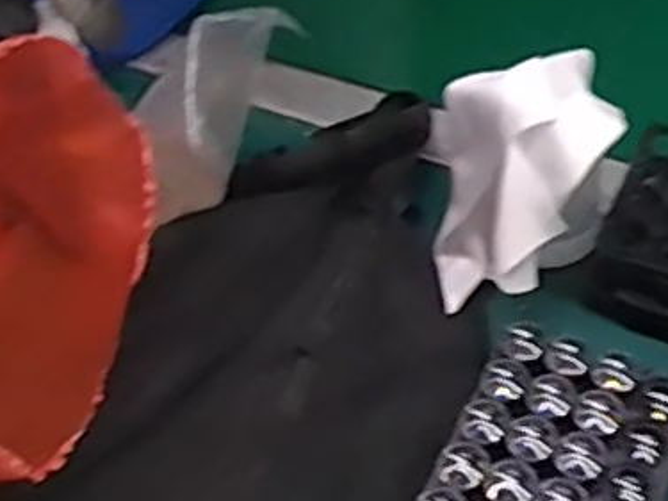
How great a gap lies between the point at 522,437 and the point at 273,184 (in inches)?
9.42

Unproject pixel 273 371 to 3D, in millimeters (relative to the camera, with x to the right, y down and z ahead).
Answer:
(-28, 61, 543)

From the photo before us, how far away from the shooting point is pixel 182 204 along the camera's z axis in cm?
61.5

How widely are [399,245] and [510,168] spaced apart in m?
0.103

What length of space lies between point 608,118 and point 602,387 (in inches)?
5.31

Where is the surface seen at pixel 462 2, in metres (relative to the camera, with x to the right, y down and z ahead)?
(0.140, -0.270, 1.087)

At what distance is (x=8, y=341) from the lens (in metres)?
0.525

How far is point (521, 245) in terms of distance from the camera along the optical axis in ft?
1.682

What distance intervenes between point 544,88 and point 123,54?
35.6cm

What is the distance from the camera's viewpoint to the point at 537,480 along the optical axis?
0.449 meters

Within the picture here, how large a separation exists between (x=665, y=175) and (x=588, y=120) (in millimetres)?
72

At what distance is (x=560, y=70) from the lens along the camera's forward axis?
51.8 centimetres

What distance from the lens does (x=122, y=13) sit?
0.770m

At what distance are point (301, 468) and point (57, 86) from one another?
0.775 feet

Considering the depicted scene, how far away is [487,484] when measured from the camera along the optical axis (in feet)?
1.484

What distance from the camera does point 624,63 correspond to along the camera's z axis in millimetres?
1057

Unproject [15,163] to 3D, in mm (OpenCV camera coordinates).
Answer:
(-198, -57, 689)

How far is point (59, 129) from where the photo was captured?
2.117 feet
